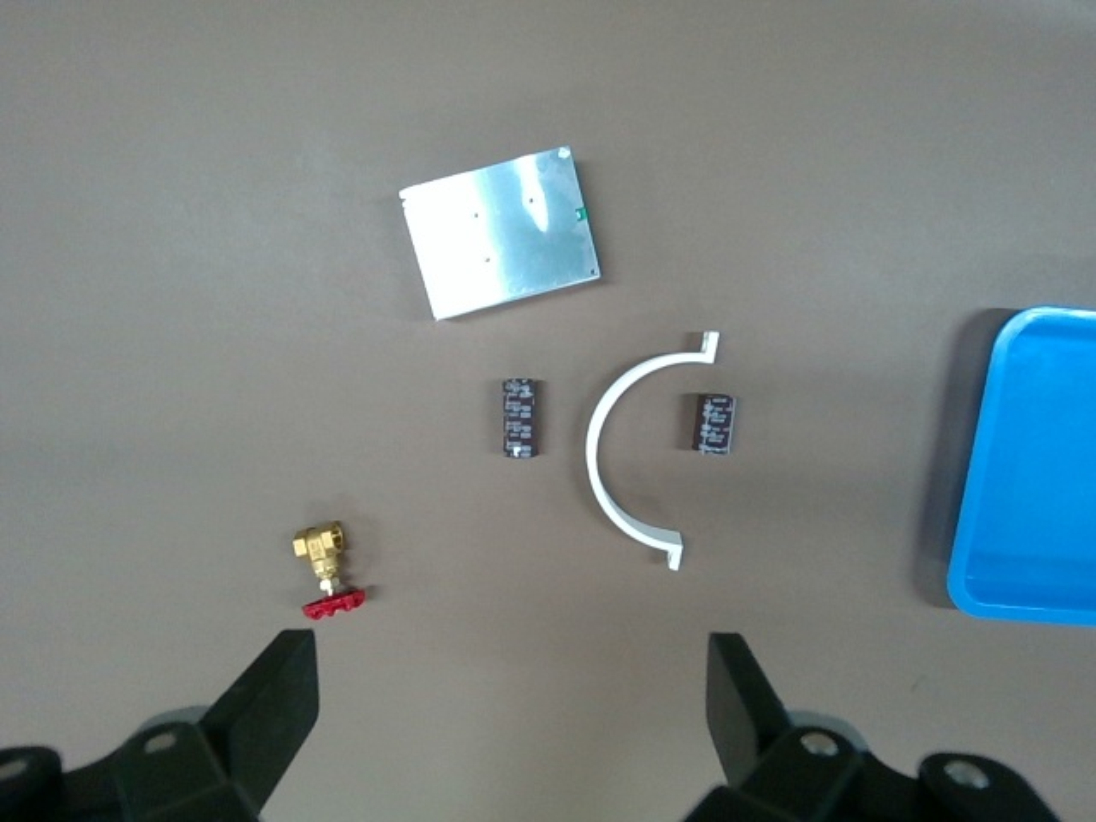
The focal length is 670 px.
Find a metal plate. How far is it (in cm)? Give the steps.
Pixel: (500, 232)
Endpoints: (418, 255), (585, 211)
Apparent size = sqrt((585 - 418)^2 + (255 - 211)^2) = 173 px
Actual size: about 12.8 cm
Distance = focal length * actual size / apparent size = 670 * 12.8 / 173 = 49.6 cm
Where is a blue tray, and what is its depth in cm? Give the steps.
Pixel: (1024, 535)
Endpoints: (1021, 312), (1021, 619)
Apparent size = 619 - 312 = 307 px
Actual size: about 25.9 cm
Distance = focal length * actual size / apparent size = 670 * 25.9 / 307 = 56.5 cm
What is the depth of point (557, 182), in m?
0.486
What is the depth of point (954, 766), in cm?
9.7
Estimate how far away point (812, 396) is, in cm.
55.6
